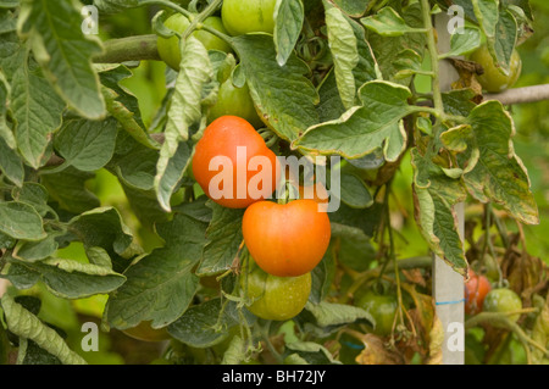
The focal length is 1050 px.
For the tomato cluster at pixel (262, 218) versus the plant support stake at pixel (441, 267), closer to the camera is the tomato cluster.
To fit around the ripe red tomato at pixel (234, 164), the fingers should spread 7.1 cm.
Side to side, the width of the green unripe tomato at pixel (200, 34) is about 5.7 cm.
The maximum extent of the tomato cluster at pixel (262, 218) is roughly 16.4 cm.
In real life, the green leaf at pixel (182, 118) is about 12.4 cm long.
The green unripe tomato at pixel (200, 34) lies at roughly 86.9 cm from the camera.
